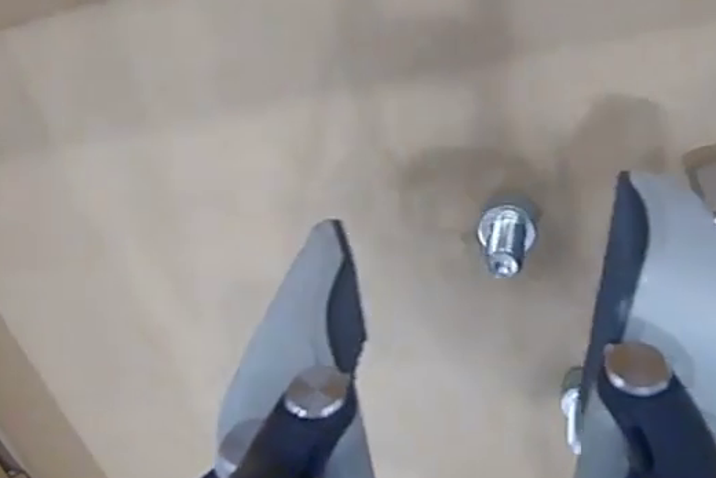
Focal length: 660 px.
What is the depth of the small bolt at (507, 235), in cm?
14.3
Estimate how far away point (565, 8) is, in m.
0.123
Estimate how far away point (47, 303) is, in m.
0.171
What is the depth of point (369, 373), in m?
0.169
